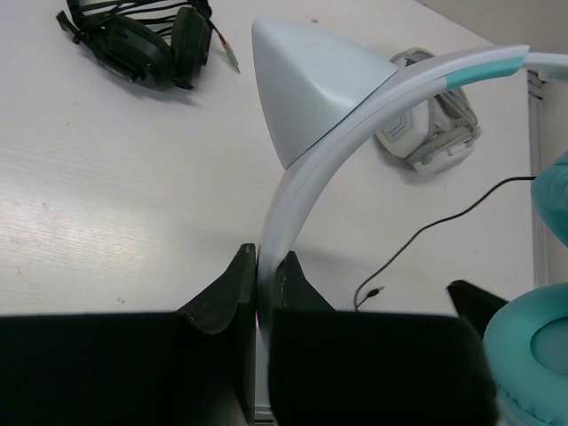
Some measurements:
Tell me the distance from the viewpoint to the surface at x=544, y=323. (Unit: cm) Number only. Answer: 16.4
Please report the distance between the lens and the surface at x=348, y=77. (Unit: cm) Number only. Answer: 10.7
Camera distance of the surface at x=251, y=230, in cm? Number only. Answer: 45.9
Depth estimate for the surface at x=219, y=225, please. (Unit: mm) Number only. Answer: 443
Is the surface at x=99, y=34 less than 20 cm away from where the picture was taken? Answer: No
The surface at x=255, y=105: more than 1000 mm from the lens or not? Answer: No
